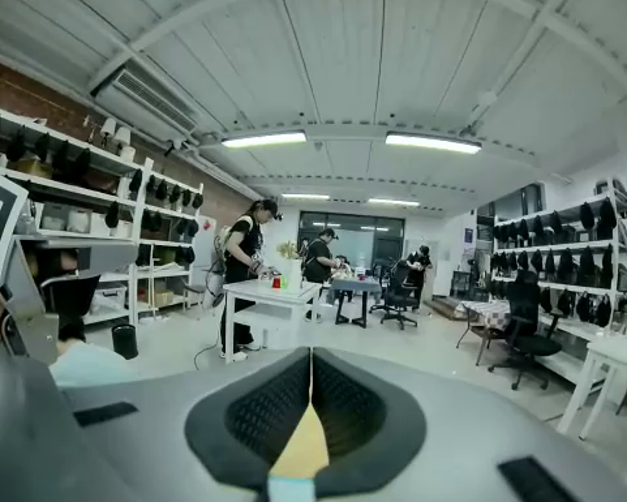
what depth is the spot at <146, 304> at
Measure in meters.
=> 2.121 meters.
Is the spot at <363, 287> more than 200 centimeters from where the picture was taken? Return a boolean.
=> True
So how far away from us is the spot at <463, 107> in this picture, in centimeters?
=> 169.5 centimeters.
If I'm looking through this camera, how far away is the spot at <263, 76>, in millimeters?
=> 1733 millimeters.
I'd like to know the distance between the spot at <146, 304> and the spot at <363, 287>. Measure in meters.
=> 3.079 meters.
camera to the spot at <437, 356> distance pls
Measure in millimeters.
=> 2108 millimeters.
